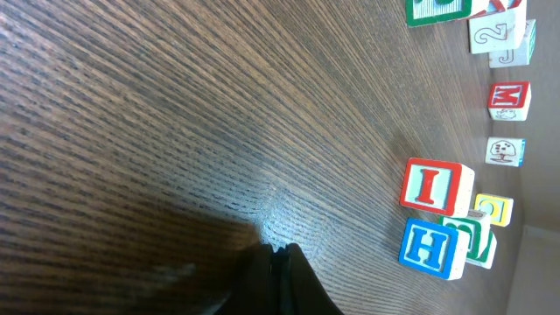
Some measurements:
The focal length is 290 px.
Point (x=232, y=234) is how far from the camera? 0.088 meters
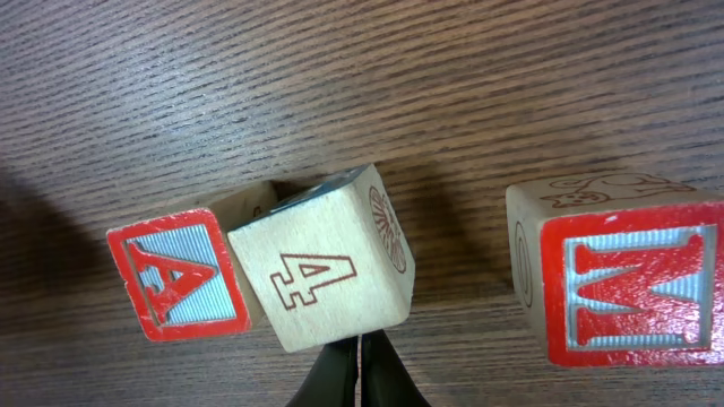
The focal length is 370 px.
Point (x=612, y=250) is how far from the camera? 0.061 meters
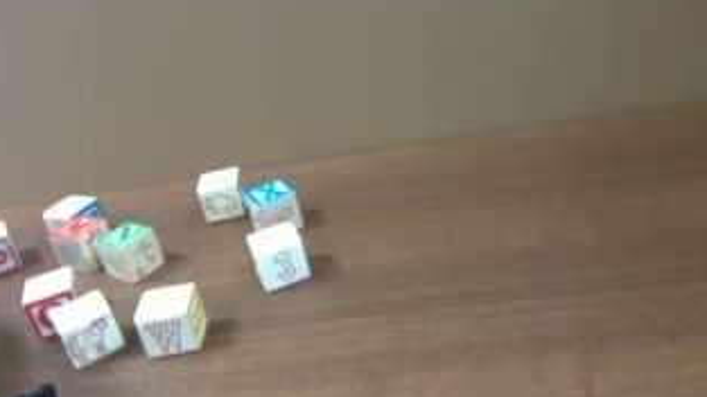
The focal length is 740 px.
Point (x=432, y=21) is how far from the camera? 0.582 meters
